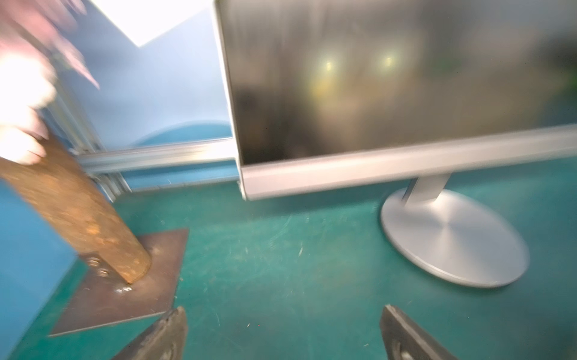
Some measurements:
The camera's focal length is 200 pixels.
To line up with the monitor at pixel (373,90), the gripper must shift right.
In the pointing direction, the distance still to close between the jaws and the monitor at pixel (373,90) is 0.062 metres.
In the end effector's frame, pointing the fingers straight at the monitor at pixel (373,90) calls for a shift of 0.049 metres right and 0.086 metres up.
